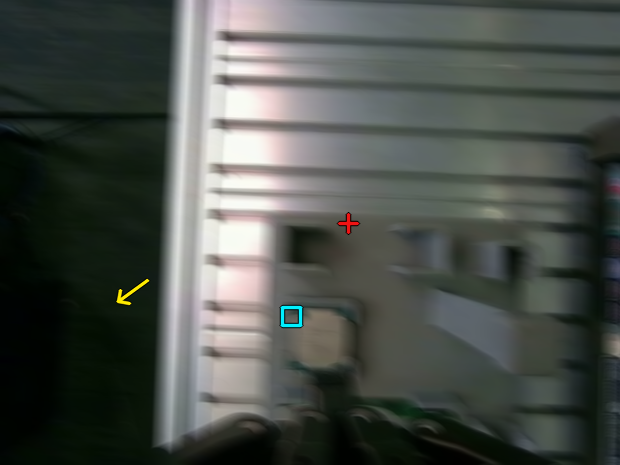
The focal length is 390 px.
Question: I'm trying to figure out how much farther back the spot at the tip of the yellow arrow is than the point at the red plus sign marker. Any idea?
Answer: Looks like 85.5 centimeters.

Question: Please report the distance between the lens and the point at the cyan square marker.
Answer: The point at the cyan square marker sits about 31.5 centimeters away.

